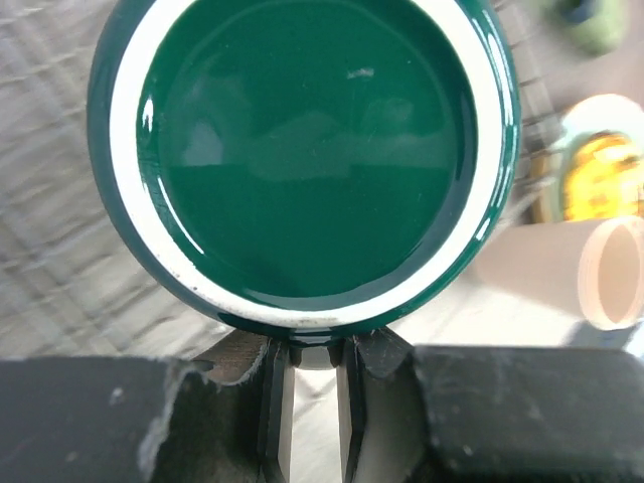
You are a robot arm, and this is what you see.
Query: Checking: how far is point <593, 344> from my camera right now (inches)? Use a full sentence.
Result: As far as I can tell, point <593, 344> is 20.1 in from the camera.
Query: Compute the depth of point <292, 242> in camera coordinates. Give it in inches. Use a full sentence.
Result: Seen from the camera, point <292, 242> lies at a depth of 3.2 in.
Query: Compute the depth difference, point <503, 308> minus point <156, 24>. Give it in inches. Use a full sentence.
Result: From the viewpoint, point <503, 308> is farther than point <156, 24> by approximately 14.5 in.
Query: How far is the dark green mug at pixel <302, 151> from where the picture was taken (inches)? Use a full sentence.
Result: From where the picture was taken, the dark green mug at pixel <302, 151> is about 3.1 in away.
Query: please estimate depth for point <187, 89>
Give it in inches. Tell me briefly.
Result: Point <187, 89> is at a depth of 2.9 in.
